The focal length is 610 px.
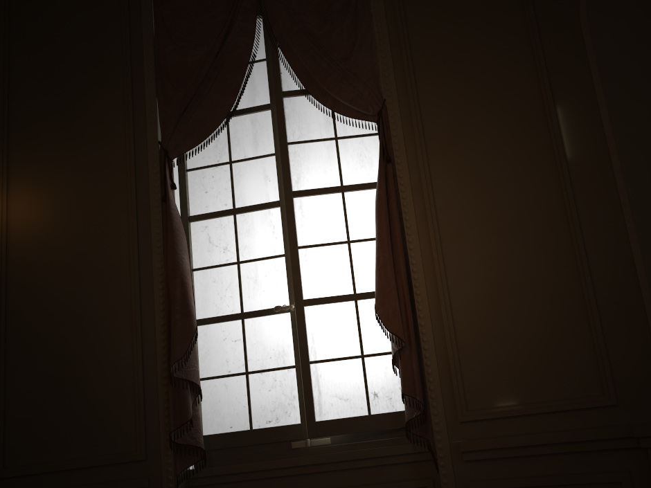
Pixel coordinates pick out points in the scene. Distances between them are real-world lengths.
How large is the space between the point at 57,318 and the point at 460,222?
2121mm

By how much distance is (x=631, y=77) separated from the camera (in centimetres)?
285

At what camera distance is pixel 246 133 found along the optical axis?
375 cm

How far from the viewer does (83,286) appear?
10.8ft

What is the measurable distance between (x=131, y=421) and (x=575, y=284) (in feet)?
7.39

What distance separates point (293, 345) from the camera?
3.36 m

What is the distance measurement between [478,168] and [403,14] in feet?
3.27

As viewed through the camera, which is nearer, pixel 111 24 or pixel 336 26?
pixel 336 26

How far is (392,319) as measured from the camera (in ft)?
9.64

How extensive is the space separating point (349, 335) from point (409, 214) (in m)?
0.71

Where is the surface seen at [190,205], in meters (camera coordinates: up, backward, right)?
(0.22, -3.71, -0.80)

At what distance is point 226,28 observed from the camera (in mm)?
3665

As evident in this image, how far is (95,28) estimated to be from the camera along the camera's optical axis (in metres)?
3.75

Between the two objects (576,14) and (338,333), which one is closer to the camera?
(576,14)

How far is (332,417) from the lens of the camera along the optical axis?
3.13 meters

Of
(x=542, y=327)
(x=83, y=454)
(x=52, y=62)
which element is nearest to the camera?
(x=542, y=327)

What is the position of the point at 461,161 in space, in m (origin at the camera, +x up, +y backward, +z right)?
(0.41, -3.05, 0.68)

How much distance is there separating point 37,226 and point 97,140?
1.90ft

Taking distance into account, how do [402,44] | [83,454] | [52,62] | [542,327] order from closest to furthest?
[542,327], [83,454], [402,44], [52,62]

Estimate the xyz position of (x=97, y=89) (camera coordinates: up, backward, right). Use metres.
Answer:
(0.88, -3.64, -1.30)

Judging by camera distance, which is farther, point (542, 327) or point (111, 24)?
point (111, 24)

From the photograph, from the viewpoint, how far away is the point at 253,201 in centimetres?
363

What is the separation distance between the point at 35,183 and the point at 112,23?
1.08m
